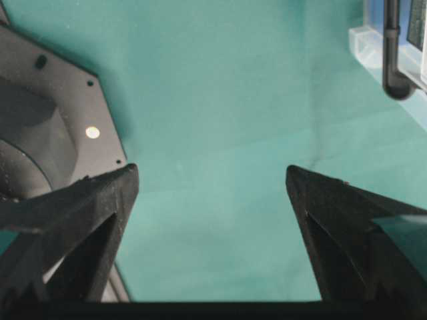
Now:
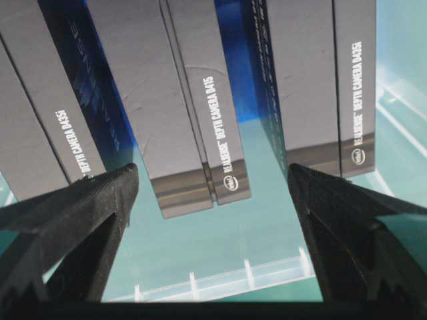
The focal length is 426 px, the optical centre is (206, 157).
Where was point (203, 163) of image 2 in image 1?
out of view
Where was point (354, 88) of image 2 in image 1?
out of view
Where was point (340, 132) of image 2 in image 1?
out of view
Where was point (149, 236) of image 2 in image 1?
out of view
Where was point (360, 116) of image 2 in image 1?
out of view
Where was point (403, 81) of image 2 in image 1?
out of view
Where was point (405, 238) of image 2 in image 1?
on the gripper
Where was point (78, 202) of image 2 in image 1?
on the gripper
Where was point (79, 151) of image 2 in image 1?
out of view
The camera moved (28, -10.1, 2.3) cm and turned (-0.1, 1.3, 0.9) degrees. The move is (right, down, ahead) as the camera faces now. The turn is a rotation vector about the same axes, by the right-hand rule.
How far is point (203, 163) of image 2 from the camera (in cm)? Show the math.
Match in image 1: out of view, so can't triangulate
Depth ≈ 23.8 cm
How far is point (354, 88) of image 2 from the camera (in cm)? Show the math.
Match in image 1: out of view, so can't triangulate
Depth ≈ 22.2 cm
